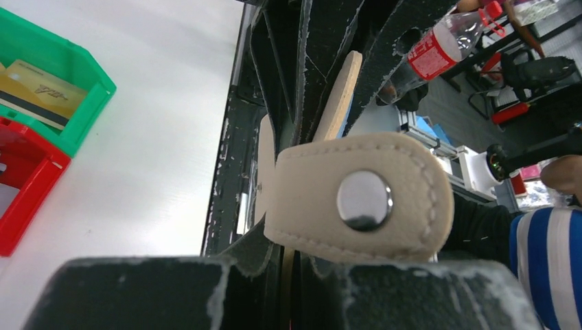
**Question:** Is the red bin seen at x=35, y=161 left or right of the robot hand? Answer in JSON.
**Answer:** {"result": "left"}

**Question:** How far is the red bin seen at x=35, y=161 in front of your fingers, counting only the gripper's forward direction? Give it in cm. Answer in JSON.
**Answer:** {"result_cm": 14.9}

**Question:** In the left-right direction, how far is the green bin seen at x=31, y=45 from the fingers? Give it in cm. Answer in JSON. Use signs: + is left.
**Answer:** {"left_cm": 31.8}

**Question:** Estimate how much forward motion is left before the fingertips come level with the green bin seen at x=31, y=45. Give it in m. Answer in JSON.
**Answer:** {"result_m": 0.263}

